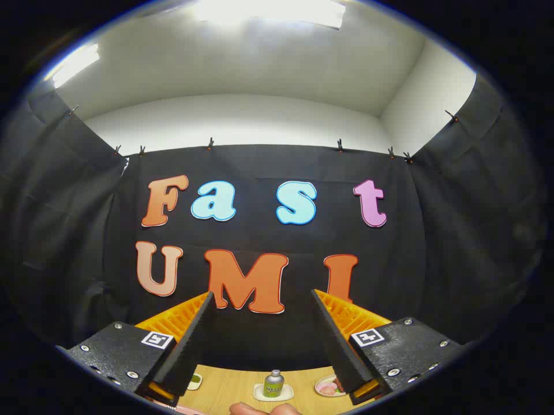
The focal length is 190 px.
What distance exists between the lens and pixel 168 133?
1746 mm

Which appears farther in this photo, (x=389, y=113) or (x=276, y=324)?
(x=389, y=113)

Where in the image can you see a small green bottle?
(273, 384)

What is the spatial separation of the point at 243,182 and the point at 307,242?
1.367 ft

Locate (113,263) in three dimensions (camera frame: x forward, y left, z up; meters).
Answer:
(0.687, 0.870, -0.338)

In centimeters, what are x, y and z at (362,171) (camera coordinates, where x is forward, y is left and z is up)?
(85.3, -42.4, 20.6)

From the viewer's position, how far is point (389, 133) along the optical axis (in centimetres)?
202.9

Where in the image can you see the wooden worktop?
(235, 386)

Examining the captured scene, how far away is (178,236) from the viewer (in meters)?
0.735

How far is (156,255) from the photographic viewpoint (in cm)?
70.5

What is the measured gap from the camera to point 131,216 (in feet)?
2.625

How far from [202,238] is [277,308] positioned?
44.6cm

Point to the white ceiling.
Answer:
[247, 63]

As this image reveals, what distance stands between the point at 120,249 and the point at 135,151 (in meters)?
0.871

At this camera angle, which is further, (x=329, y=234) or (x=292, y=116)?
(x=292, y=116)

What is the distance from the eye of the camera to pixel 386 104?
1928mm

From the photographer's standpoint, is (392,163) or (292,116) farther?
(292,116)

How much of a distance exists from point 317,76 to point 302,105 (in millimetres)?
527

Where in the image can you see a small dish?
(328,387)

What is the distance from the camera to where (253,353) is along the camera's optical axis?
0.553m

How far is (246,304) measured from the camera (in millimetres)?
635
